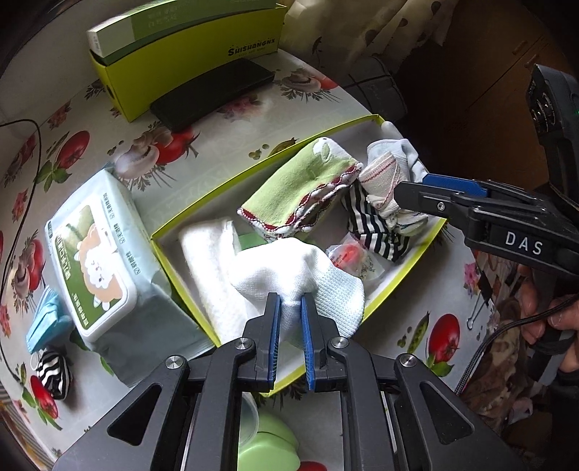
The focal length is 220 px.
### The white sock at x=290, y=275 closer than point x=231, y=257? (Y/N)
Y

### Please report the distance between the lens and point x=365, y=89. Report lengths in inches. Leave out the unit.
19

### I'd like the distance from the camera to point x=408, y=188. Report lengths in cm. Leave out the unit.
13

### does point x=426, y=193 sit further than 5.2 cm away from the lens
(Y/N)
Y

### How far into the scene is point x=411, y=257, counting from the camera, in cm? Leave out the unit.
20

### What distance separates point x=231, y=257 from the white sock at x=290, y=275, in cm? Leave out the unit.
6

